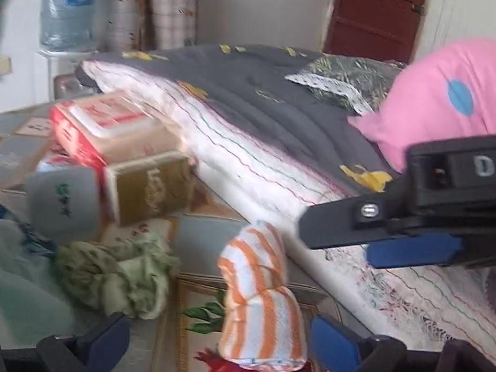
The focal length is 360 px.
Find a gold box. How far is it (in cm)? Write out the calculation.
Location: (152, 191)
Edges: (141, 158), (155, 217)
Apparent size = √((155 - 141)² + (217 - 158)²) = 61 px
True size ≈ 5.6 cm
Depth = focal length × true size / apparent size = 360 × 5.6 / 61 = 33.0 cm
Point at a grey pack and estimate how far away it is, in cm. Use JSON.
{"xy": [64, 205], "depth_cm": 27.7}
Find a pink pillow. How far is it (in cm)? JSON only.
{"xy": [480, 95], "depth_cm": 38.7}
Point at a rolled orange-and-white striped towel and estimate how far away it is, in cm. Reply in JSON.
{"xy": [260, 296], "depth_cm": 21.7}
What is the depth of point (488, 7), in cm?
151.2
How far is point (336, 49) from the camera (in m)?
2.47
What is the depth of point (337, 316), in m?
0.26
